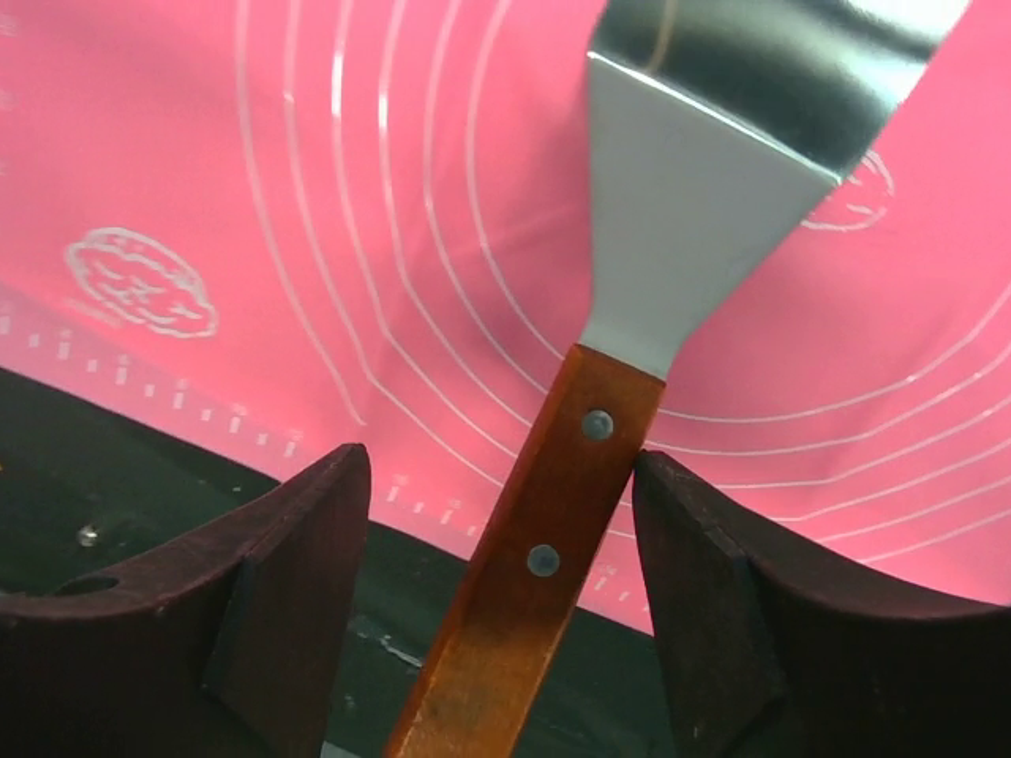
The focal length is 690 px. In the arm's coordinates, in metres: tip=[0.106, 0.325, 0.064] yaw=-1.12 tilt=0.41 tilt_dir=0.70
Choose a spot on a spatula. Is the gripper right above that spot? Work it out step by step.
Spatula: at (747, 90)
Going straight down, the gripper lands at: (499, 462)
Offset right in the picture ≈ 0.048 m
Offset up in the picture ≈ 0.074 m
Picture right, in the arm's axes = (cos(yaw), sin(yaw)) = (cos(-1.12), sin(-1.12)) = (0.436, -0.900)
Picture up, in the arm's axes = (-sin(yaw), cos(yaw)) = (0.900, 0.436)
Move = offset right * picture right + offset up * picture up = 0.048 * (0.436, -0.900) + 0.074 * (0.900, 0.436) = (0.088, -0.011) m
Target = tip + move = (0.106, 0.325) + (0.088, -0.011) = (0.194, 0.314) m
Length of the move = sqrt(0.088^2 + (-0.011)^2) = 0.089 m
Lined up (within 0.02 m)? 0.089 >= 0.02, so no
